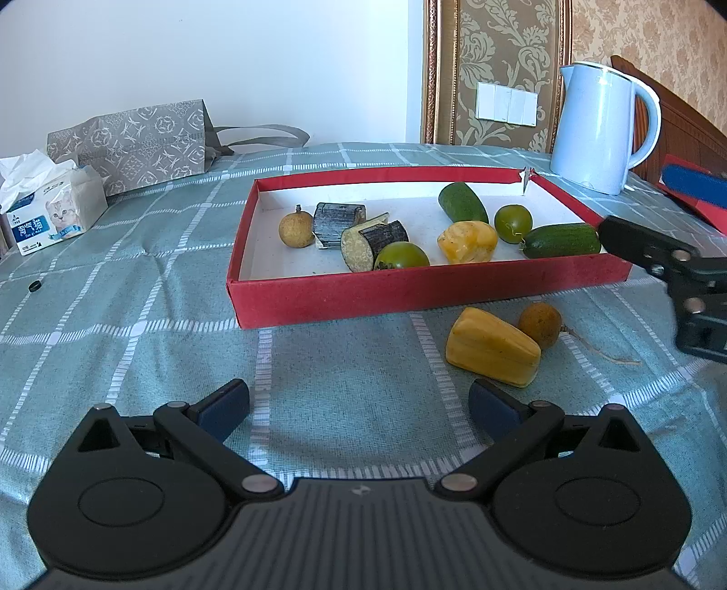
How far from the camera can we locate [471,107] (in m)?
0.65

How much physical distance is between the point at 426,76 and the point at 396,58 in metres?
0.11

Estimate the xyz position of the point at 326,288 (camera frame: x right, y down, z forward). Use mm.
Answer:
(-17, -7, 179)

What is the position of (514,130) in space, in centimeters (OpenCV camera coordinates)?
(37.5, -41.6, 68.9)

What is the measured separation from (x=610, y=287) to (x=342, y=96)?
2.232 feet

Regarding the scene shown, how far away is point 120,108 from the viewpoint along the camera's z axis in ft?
1.82

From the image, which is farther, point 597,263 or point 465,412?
point 597,263

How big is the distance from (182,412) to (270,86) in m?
0.75

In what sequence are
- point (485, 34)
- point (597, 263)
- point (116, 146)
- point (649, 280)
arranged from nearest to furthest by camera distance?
1. point (597, 263)
2. point (649, 280)
3. point (116, 146)
4. point (485, 34)

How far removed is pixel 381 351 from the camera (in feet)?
0.59

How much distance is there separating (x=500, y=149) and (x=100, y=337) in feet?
2.34

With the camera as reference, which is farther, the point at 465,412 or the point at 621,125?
the point at 621,125

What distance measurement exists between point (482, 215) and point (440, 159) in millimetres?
283

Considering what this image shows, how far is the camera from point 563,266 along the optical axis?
20.0 cm

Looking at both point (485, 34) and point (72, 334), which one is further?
point (485, 34)

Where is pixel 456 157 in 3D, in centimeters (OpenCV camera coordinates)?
(16.4, -24.5, 52.4)

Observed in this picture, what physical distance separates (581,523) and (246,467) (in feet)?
0.23

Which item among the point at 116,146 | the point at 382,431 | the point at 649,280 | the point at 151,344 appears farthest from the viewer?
the point at 116,146

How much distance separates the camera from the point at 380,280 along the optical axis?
0.18 metres

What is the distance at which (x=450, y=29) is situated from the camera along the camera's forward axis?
523 millimetres

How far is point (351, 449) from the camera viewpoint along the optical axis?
0.13 meters

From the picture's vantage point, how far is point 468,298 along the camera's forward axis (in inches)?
8.03

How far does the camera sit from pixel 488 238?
234 millimetres
